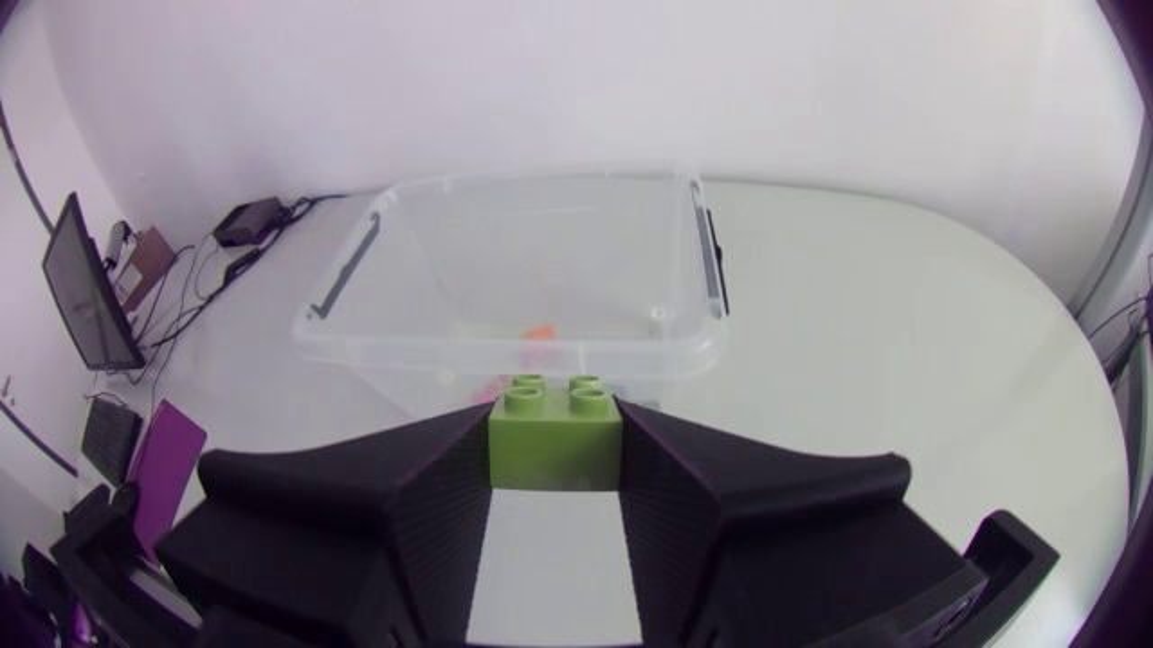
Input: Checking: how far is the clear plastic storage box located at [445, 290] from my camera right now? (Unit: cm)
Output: ~43.3 cm
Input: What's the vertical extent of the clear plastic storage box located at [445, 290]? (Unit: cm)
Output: ~17.7 cm
